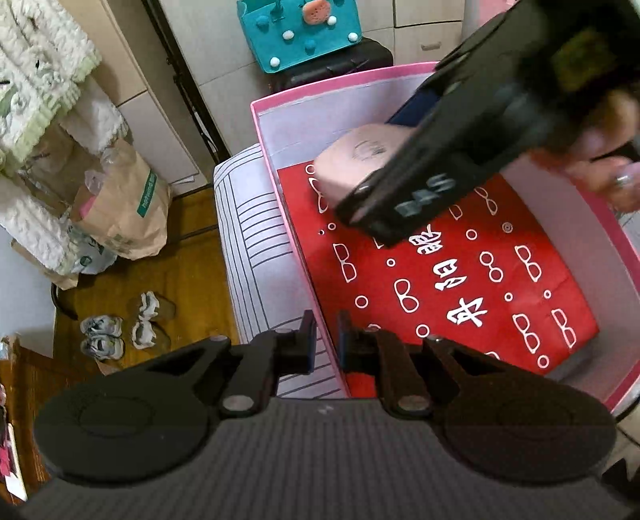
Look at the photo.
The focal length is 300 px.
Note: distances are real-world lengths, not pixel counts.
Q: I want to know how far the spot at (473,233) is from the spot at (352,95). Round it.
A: Approximately 16 cm.
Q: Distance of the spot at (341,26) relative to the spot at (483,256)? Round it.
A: Approximately 74 cm.
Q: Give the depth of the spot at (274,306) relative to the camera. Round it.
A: Approximately 25 cm.
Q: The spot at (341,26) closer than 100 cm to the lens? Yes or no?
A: Yes.
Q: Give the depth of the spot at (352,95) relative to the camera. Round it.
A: Approximately 23 cm.
